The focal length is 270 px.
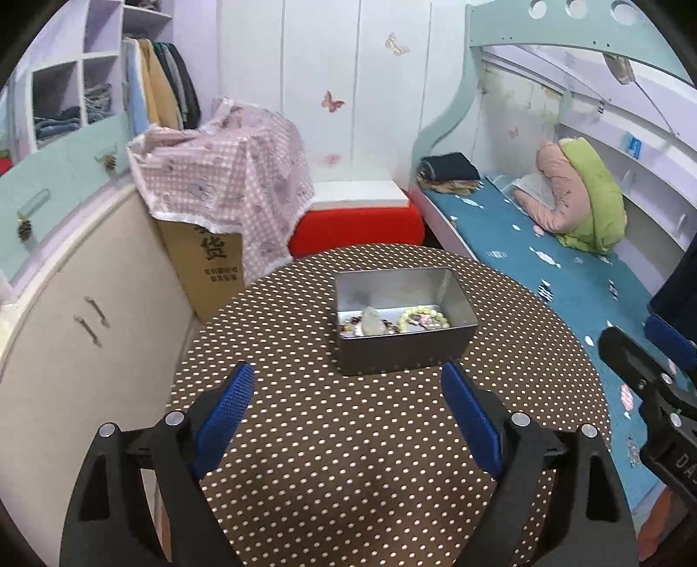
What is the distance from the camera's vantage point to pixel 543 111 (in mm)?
1219

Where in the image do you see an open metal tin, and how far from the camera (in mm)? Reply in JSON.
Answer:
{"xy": [405, 349], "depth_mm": 261}

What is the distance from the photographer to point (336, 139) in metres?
1.391

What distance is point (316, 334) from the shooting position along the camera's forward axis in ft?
1.073

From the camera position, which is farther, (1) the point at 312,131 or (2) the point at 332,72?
(1) the point at 312,131

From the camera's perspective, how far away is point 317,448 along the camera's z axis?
225 millimetres

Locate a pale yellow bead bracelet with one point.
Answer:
[423, 317]

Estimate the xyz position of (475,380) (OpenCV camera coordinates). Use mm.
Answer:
(146, 103, 276)

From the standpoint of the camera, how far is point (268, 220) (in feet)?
2.792

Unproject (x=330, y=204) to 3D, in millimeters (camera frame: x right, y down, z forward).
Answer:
(-101, -454, 1348)

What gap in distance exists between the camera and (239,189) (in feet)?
2.503

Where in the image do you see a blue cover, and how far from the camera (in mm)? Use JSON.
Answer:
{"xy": [545, 253], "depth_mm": 1003}

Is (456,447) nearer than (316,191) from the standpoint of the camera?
Yes

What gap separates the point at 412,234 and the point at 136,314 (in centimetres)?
139.8

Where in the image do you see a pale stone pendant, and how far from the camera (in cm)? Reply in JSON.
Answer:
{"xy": [370, 326], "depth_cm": 32.1}

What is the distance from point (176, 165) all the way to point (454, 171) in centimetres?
134.9

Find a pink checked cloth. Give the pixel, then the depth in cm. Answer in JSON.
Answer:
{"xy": [227, 183], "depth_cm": 73.9}

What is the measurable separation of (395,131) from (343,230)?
70.4 centimetres

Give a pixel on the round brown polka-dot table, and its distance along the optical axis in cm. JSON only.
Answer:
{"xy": [349, 458], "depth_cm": 21.8}

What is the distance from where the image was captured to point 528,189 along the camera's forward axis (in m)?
1.241

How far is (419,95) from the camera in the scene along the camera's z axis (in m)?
1.227

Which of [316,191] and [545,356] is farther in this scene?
[316,191]

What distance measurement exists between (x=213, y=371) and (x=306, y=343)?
12.0 centimetres
